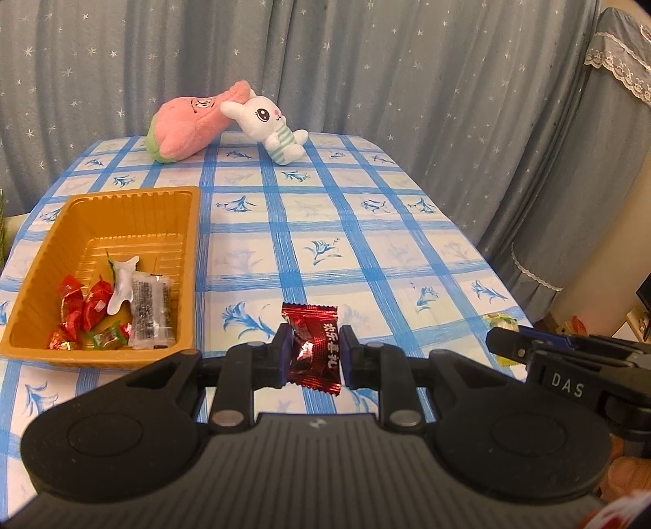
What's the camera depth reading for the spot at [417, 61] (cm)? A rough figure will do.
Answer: 75 cm
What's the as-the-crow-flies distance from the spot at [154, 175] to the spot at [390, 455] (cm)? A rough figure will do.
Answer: 62 cm
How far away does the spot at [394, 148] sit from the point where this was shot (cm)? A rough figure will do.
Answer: 96 cm
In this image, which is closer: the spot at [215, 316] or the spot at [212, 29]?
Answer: The spot at [215, 316]
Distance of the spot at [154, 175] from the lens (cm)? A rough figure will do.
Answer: 53 cm
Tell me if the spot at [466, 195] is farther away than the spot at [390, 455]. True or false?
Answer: True
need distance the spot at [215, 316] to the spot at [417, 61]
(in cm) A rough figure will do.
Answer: 90 cm
